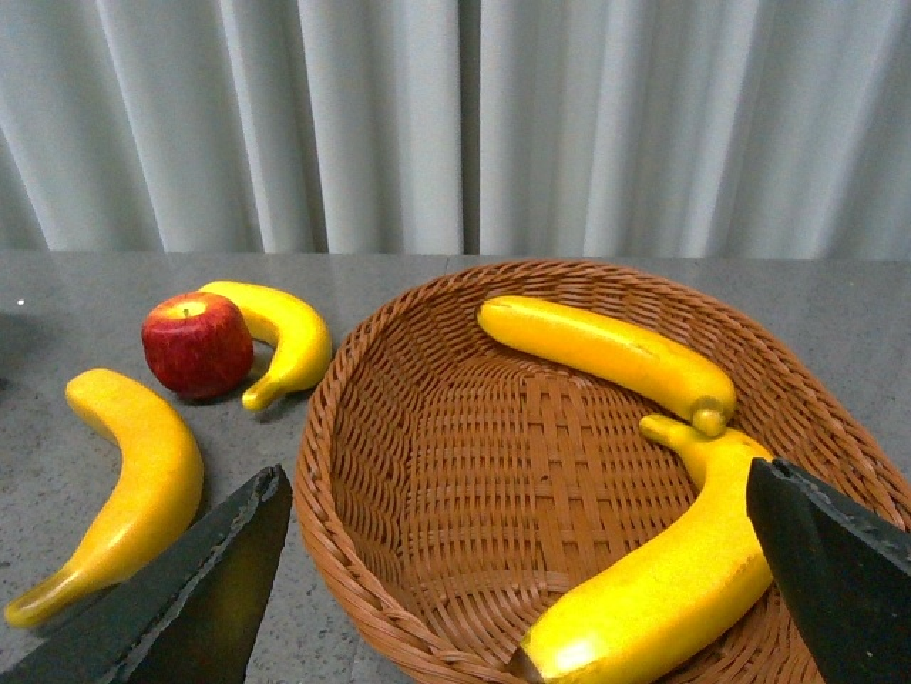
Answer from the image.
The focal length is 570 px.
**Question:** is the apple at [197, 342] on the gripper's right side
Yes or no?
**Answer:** no

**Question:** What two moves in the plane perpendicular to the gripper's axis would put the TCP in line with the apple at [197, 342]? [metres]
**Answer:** 0.175 metres left, 0.108 metres down.

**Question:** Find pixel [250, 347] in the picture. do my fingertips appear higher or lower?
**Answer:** Lower.

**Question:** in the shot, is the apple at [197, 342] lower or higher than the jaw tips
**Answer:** Higher.

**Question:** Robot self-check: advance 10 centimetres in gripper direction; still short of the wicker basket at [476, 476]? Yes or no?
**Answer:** yes

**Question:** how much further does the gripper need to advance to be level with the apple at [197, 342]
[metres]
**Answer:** Roughly 0.239 metres.

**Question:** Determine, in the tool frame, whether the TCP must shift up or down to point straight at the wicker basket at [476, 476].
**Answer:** Down.

